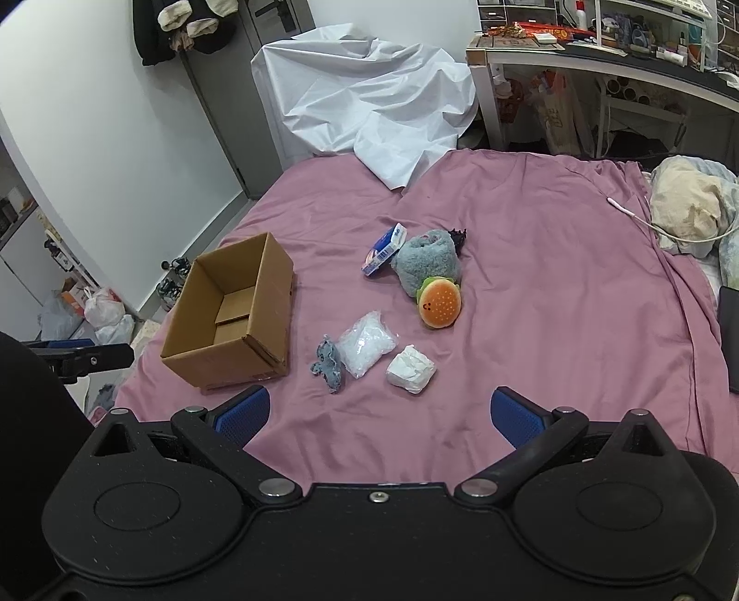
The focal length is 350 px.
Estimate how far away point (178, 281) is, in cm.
132.1
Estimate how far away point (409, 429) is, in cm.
34.3
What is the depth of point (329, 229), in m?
0.619
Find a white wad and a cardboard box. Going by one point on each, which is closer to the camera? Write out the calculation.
White wad: at (410, 369), depth ≈ 35.8 cm
Cardboard box: at (231, 315), depth ≈ 54.1 cm
Comparison: 35.8 < 54.1
Closer: white wad
